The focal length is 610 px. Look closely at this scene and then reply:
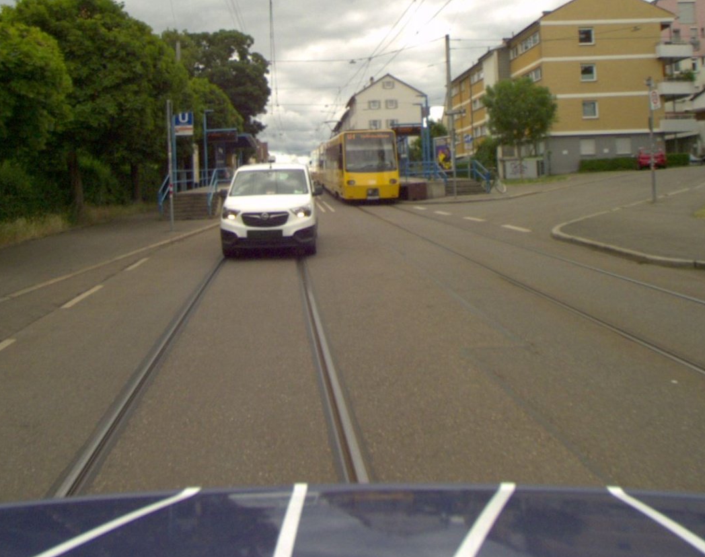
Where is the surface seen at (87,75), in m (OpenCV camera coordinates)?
(-7.38, -5.60, 15.74)

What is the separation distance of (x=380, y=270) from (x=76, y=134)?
10.3 meters

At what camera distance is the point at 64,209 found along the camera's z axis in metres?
18.8

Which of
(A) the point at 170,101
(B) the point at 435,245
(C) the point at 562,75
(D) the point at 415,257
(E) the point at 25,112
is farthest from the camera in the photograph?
(C) the point at 562,75

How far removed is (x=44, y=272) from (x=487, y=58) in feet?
160

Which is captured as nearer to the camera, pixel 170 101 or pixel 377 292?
pixel 377 292

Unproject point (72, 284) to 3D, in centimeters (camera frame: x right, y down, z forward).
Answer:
(-452, 9, 959)

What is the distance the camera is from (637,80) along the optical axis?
4551 centimetres

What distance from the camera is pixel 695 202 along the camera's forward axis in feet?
67.0

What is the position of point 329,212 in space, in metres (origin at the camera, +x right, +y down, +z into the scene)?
(-1.02, -2.65, 24.12)

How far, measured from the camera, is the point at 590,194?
1066 inches

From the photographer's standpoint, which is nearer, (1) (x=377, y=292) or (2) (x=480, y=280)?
(1) (x=377, y=292)

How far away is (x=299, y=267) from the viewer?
11.2 metres

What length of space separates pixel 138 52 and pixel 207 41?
50.1 meters

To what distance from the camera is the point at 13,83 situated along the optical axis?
9745 millimetres

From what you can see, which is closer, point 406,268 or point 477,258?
point 406,268

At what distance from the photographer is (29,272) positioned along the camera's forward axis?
35.1 feet

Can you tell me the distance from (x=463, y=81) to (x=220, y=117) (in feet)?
129

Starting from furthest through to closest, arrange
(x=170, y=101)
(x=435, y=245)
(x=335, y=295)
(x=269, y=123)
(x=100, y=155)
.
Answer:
(x=269, y=123) > (x=100, y=155) > (x=170, y=101) > (x=435, y=245) > (x=335, y=295)

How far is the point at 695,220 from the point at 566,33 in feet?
112

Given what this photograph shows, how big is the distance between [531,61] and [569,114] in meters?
5.45

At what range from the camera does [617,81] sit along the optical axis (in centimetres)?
4536

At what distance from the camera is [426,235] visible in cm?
1592
